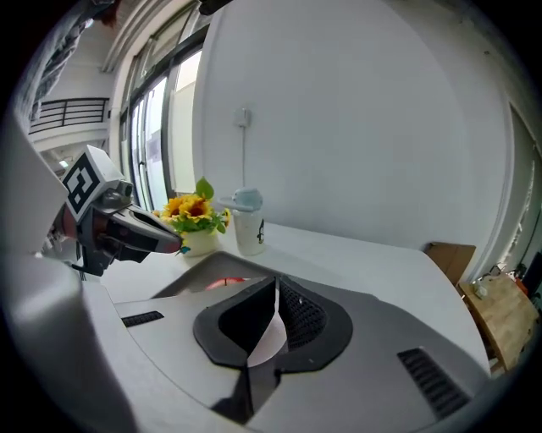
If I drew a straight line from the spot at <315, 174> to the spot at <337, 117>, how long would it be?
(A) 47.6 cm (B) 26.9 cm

(B)

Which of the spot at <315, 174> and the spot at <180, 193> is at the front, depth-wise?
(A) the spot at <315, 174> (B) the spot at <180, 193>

(A)

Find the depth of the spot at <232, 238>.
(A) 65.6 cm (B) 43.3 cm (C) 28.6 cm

(B)

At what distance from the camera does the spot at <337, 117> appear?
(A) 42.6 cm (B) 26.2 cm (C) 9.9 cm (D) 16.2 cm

(A)

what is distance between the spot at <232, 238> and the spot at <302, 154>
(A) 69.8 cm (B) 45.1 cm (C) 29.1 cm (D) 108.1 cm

(B)

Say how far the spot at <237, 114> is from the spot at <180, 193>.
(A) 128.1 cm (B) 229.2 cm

(A)

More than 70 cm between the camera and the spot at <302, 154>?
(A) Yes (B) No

(B)

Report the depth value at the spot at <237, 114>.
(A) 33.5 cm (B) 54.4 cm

(B)

